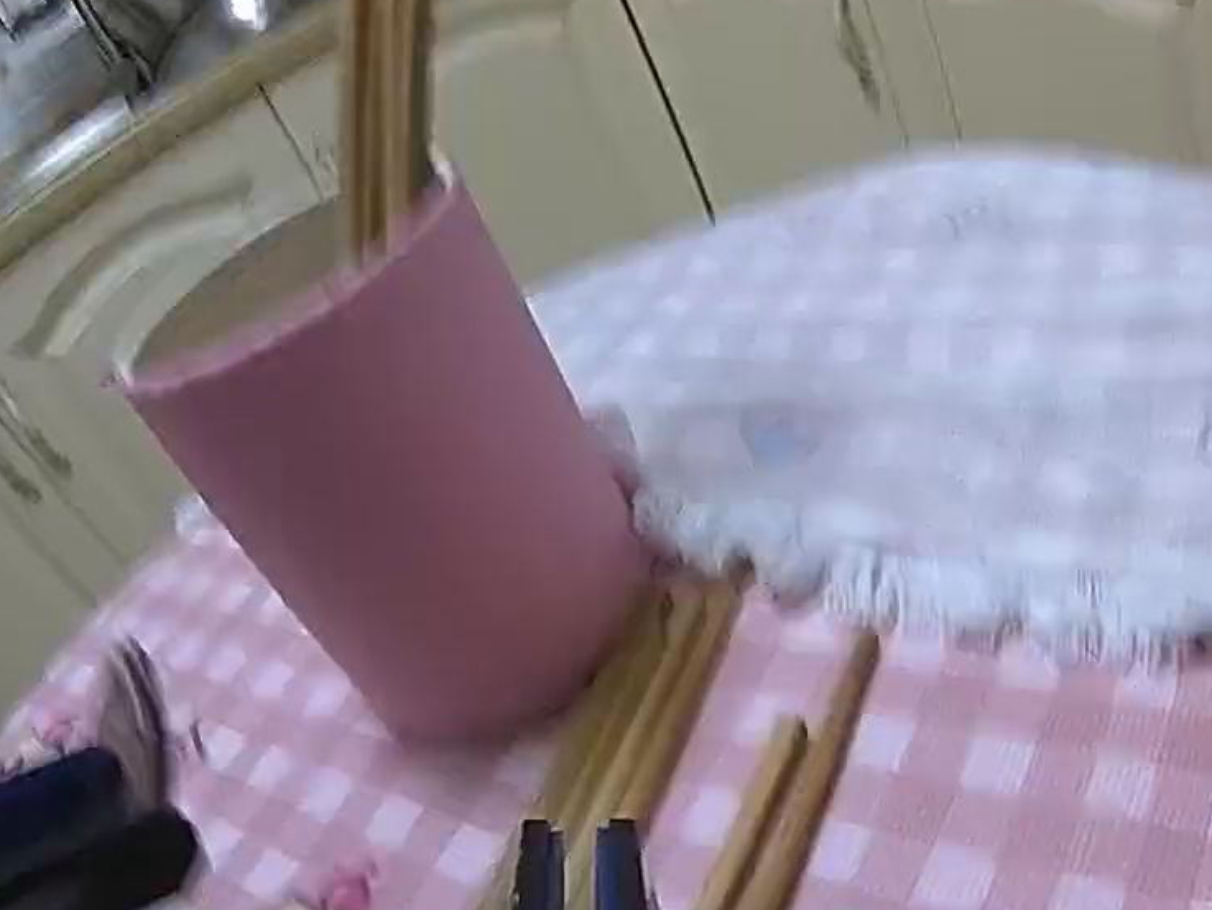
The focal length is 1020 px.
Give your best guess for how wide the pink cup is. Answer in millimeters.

It measures about 73mm.

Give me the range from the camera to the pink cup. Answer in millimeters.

That's 179mm.

